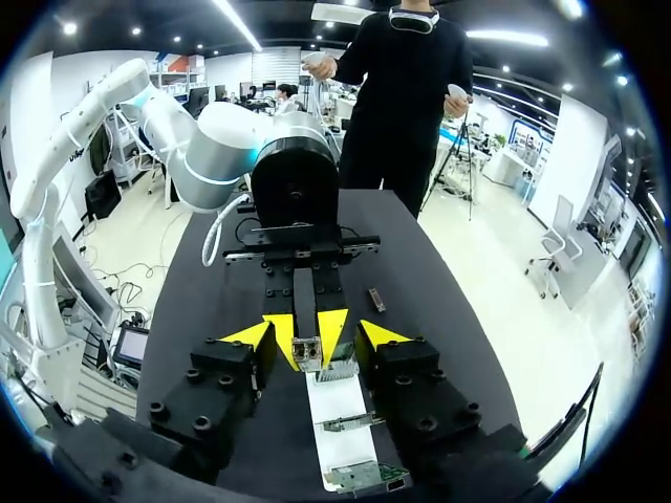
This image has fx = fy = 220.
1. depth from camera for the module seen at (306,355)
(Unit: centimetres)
approximately 10.2 cm
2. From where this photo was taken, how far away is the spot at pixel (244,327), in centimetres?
approximately 35.5 cm
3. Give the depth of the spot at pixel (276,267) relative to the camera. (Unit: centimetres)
approximately 17.5 cm
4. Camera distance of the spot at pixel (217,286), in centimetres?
approximately 41.5 cm
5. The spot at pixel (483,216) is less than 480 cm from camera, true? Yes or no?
yes
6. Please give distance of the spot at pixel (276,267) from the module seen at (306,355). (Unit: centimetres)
approximately 8.7 cm
